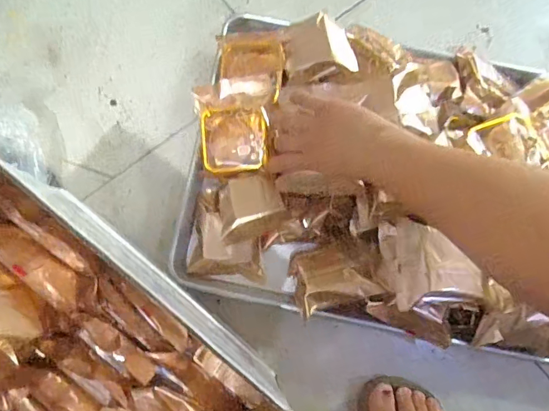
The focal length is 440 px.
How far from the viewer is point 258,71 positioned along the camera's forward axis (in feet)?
2.017

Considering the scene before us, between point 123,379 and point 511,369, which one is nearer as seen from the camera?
point 123,379

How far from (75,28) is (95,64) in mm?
71

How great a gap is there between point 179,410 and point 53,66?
53.8cm

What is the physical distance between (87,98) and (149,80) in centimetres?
9.8

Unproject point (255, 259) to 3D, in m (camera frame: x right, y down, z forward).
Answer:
(-0.029, 0.074, 0.613)

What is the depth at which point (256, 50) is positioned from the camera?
0.616m

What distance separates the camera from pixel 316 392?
1.950 ft

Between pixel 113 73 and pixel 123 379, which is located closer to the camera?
pixel 123 379

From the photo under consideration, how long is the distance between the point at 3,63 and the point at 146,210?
31.1 centimetres

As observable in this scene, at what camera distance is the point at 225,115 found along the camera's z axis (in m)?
0.593

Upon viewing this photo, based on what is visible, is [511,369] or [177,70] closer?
[511,369]

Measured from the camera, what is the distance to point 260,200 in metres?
0.588

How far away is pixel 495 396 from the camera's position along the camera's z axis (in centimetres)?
63.2

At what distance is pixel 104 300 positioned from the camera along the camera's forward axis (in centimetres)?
40.6

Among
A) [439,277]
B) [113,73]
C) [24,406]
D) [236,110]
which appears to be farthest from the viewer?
[113,73]

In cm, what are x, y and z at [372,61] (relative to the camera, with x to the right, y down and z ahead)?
(13.2, -19.8, 63.3)

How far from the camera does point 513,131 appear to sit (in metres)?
0.567

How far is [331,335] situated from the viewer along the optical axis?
0.609 meters

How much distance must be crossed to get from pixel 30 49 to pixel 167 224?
13.66 inches

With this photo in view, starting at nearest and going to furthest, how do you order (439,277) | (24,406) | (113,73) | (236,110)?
(24,406) → (439,277) → (236,110) → (113,73)

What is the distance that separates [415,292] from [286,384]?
214 mm

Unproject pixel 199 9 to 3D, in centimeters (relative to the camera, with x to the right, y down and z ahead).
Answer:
(-12.1, -31.1, 69.9)
